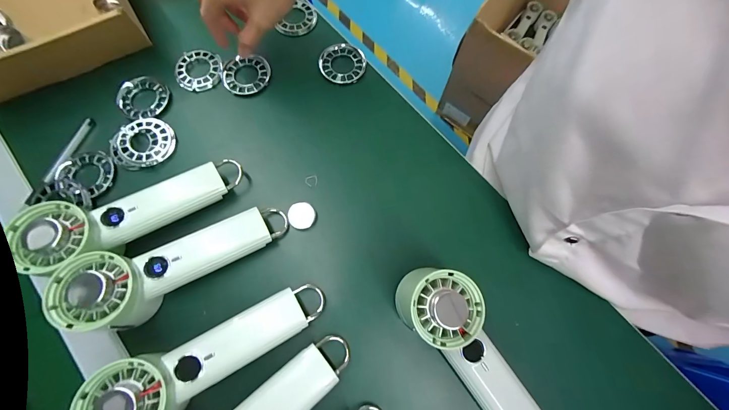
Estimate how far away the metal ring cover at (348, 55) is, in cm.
40.0
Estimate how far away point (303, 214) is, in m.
0.334
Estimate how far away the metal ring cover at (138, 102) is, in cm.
37.3
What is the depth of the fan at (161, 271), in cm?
29.8
